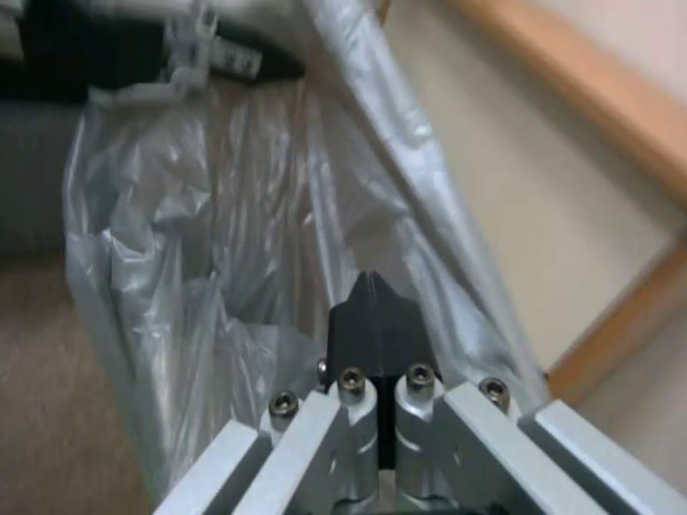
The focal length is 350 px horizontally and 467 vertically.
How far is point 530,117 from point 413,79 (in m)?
0.156

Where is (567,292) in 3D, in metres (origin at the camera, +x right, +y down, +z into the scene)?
(0.192, 0.022, 0.294)

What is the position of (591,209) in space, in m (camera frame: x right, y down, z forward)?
(0.198, -0.029, 0.272)

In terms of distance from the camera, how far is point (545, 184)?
30.0 centimetres

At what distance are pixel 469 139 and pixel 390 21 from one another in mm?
175

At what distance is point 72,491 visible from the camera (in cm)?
39.5

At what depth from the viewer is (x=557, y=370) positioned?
307 mm

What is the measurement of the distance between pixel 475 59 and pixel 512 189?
0.349 feet

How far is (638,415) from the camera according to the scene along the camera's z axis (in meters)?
0.526

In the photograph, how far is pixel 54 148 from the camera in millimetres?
447

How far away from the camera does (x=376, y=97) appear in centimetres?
16.0

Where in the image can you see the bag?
[215,236]

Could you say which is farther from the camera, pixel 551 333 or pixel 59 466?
pixel 59 466

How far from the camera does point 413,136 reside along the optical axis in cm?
15.6

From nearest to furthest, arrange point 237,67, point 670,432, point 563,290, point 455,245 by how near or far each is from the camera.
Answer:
point 455,245, point 237,67, point 563,290, point 670,432

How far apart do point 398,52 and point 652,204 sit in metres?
0.297

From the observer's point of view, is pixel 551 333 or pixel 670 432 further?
pixel 670 432

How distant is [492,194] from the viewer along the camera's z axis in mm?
345
